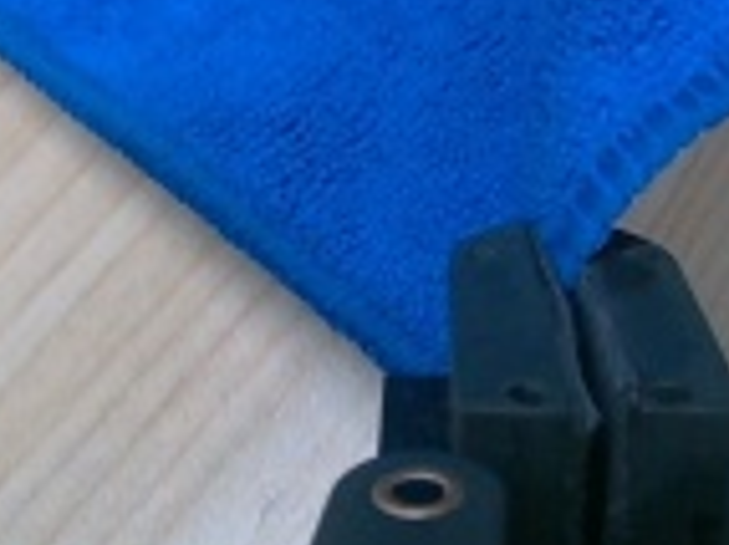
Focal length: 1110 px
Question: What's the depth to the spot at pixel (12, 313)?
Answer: 14.8 centimetres.

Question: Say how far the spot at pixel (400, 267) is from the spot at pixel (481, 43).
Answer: 3.5 centimetres.

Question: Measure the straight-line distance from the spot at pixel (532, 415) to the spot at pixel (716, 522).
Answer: 1.5 centimetres.

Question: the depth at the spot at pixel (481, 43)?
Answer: 13.9 centimetres.

